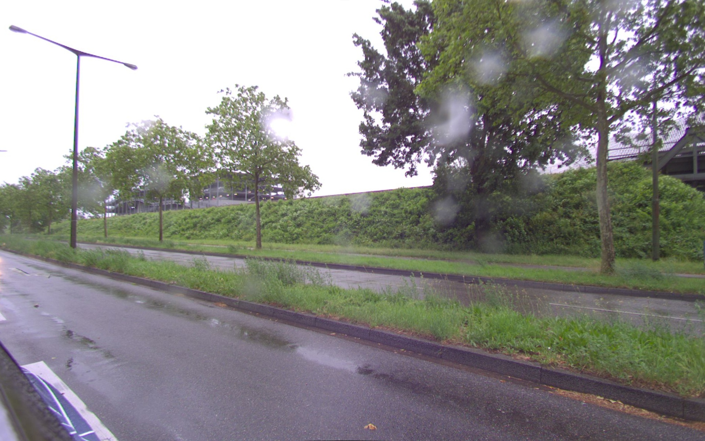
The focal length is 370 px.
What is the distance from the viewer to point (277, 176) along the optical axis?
70.9 feet

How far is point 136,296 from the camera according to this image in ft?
32.5

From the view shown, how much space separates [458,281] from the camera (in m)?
12.3

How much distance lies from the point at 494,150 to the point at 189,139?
2688cm

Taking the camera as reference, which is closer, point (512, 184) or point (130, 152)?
point (512, 184)

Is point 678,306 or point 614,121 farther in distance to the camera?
point 614,121

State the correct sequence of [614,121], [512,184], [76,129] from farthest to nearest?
1. [512,184]
2. [76,129]
3. [614,121]

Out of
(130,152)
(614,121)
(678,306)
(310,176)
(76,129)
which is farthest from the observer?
(130,152)

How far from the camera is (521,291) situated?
11190 mm

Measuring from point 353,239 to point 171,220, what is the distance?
5109 centimetres

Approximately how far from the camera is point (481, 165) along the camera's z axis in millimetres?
20154

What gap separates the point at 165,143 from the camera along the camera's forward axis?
31180 mm

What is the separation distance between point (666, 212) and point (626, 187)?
429 cm

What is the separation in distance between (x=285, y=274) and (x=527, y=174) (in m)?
21.0

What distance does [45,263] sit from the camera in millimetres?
16974

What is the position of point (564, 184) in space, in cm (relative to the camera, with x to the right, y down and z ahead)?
(1602, -248, 2703)

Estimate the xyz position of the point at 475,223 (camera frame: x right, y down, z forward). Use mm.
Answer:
(9775, 287, 27800)

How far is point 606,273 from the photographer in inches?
436

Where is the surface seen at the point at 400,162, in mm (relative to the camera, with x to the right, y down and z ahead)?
(3788, -3881, 25956)

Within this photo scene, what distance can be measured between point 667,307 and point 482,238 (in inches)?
601

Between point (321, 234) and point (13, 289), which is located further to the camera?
point (321, 234)

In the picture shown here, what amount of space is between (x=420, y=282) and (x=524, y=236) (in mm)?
15507

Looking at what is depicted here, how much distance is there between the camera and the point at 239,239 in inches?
1761
